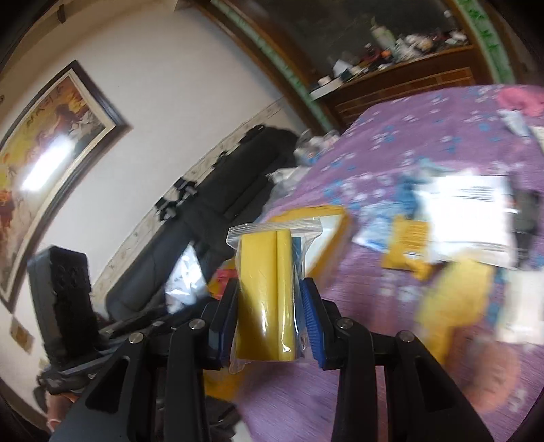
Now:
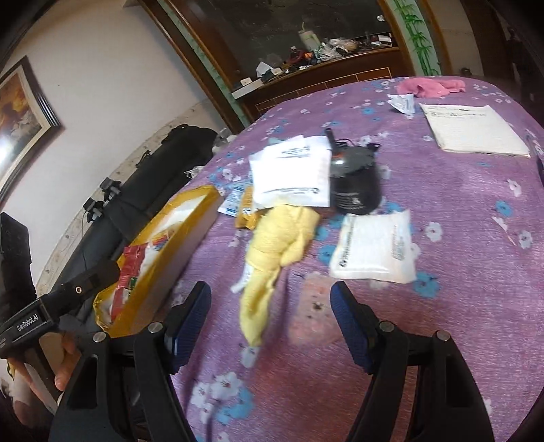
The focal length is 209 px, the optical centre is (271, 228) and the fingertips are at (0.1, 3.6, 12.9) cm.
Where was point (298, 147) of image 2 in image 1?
[476, 185]
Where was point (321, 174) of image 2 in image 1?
[505, 227]
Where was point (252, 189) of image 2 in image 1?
[421, 229]
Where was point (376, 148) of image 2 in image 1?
[538, 200]
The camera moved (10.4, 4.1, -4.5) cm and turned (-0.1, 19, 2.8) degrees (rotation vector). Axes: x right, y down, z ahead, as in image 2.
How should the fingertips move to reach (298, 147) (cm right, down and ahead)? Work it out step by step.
Match in image 1: (476, 185)
Lens distortion: too large to triangulate
Depth by eye ~ 21.1 cm
Right of the camera ~ 2.9 cm
Down from the camera ~ -8.7 cm
Offset = (right, down, depth) - fingertips = (2.9, -8.7, 21.1) - (0.1, 3.6, 12.9) = (2.8, -12.3, 8.2) cm
Between the fingers? no
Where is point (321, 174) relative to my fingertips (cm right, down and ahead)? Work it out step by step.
Match in image 1: (505, 227)
Lens distortion: too large to triangulate
Depth by eye ~ 18.7 cm
Right of the camera ~ 4.7 cm
Down from the camera ~ -5.0 cm
Offset = (right, down, depth) - fingertips = (4.7, -5.0, 18.7) - (0.1, 3.6, 12.9) = (4.6, -8.6, 5.8) cm
Between the fingers? no
